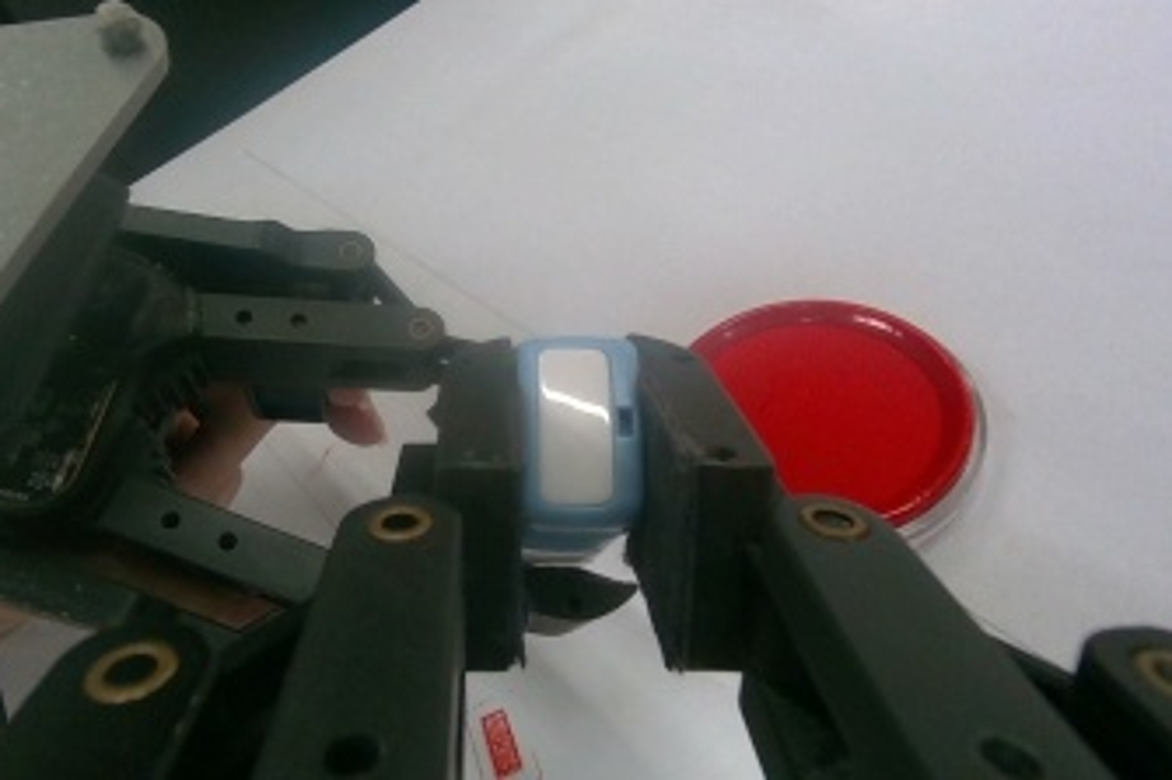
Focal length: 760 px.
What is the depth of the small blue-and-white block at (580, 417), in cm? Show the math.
True size ≈ 2.8 cm
Edges: (579, 337), (583, 560)
Size in pixels = √((583 − 579)² + (560 − 337)²) = 223 px
Depth = focal length × true size ÷ size in pixels = 760 × 2.8 ÷ 223 = 9.5 cm
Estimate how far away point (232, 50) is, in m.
1.06
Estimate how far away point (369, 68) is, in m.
0.46
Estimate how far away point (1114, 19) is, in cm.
28.4
